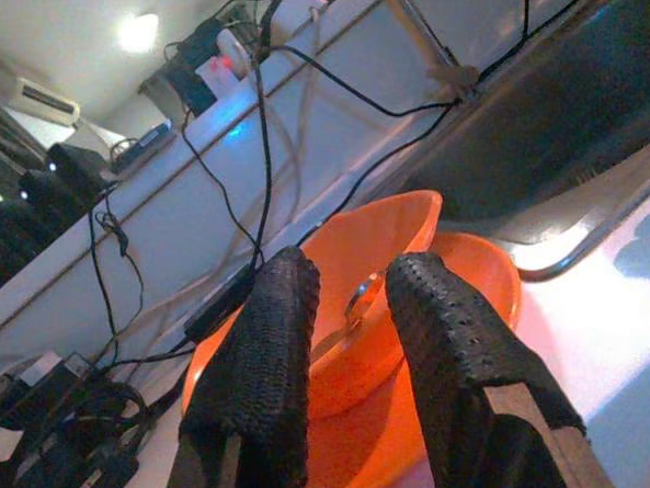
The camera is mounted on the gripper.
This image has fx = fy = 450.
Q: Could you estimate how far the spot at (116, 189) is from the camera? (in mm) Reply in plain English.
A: 599 mm from the camera.
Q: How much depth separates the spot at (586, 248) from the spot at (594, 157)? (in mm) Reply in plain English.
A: Around 390 mm deeper.
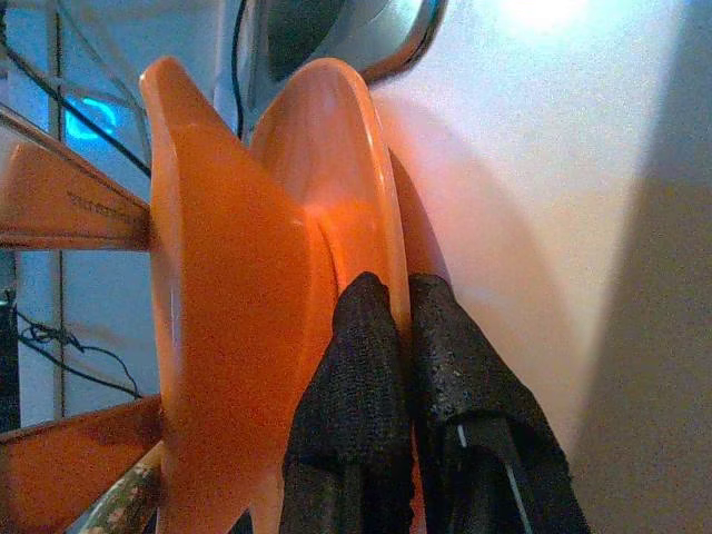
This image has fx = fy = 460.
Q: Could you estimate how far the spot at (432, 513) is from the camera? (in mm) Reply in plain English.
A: 61 mm from the camera.
